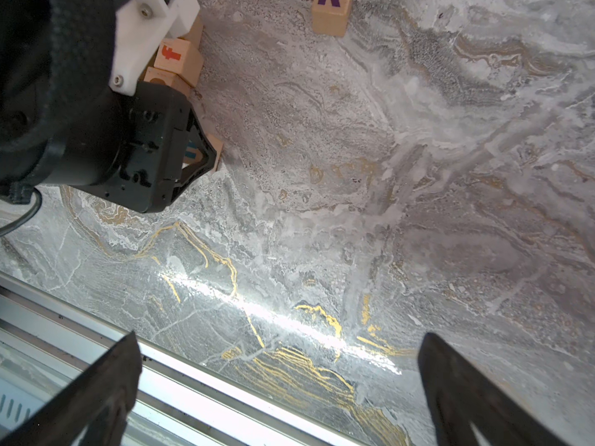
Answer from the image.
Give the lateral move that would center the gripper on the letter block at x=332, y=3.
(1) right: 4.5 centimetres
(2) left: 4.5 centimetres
1
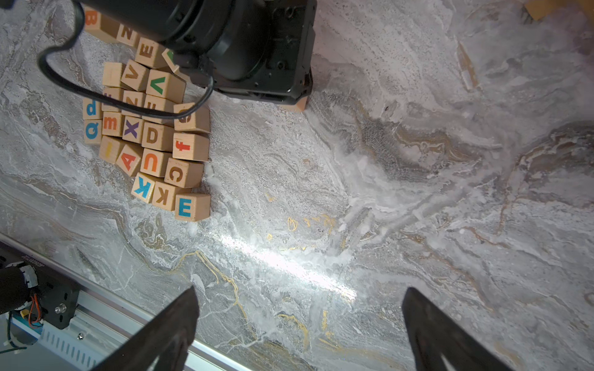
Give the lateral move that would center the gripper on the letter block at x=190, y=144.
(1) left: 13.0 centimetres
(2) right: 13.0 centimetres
1
